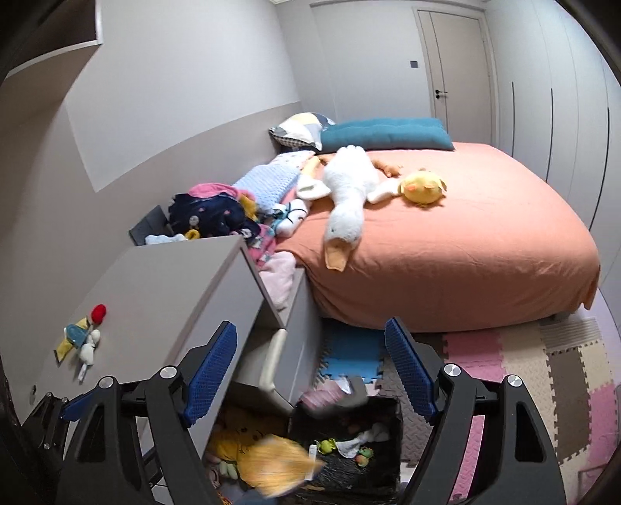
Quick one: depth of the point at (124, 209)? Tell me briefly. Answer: The z-distance from the camera to the point at (124, 209) is 23.2 in.
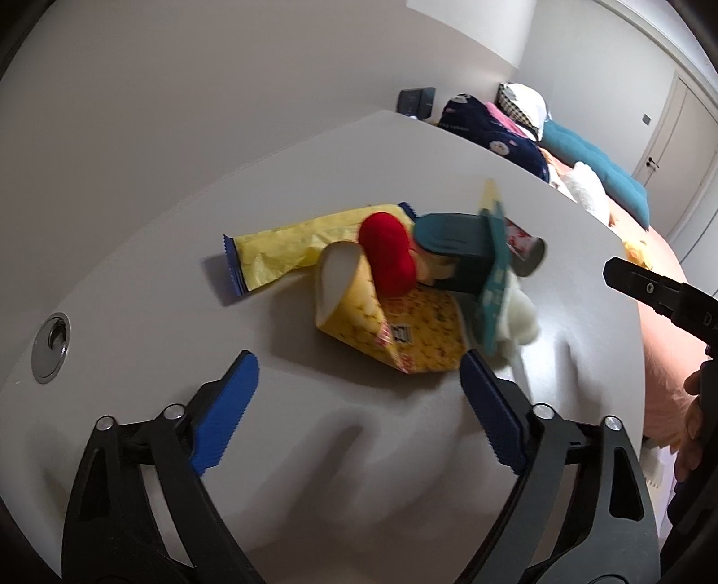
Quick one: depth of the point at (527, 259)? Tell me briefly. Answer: The z-distance from the camera to the point at (527, 259) is 6.4 in.
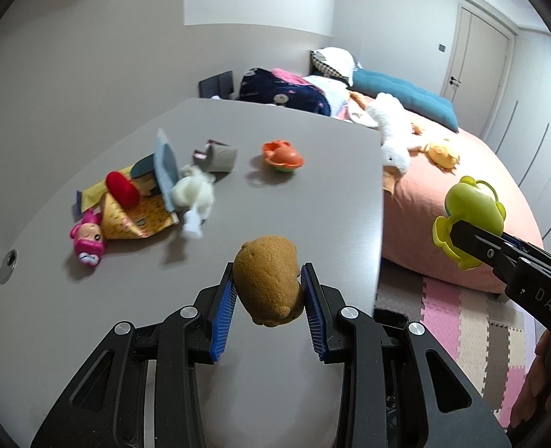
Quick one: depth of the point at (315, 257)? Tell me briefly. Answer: The z-distance from the camera to the point at (315, 257) is 8.1 in.
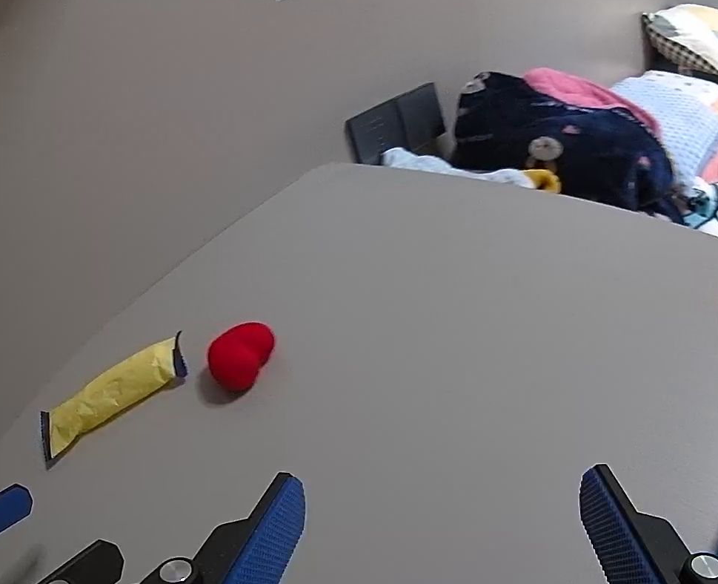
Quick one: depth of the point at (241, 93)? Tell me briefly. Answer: The z-distance from the camera to the point at (241, 93) is 17.6 in.
